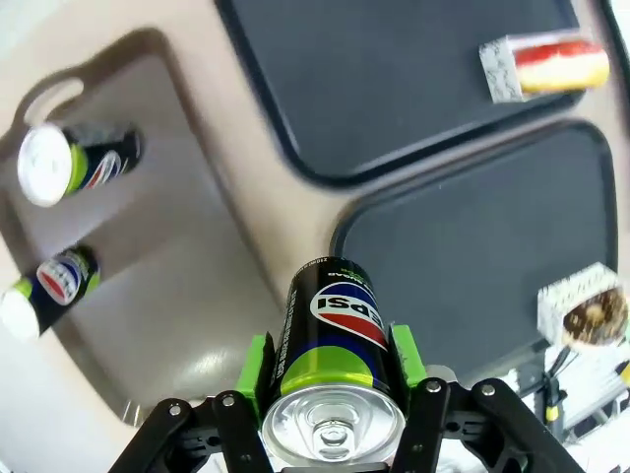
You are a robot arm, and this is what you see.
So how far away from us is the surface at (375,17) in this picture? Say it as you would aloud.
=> twenty-seven centimetres
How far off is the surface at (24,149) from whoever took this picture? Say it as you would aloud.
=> eighteen centimetres
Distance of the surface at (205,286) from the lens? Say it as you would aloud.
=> thirty-four centimetres
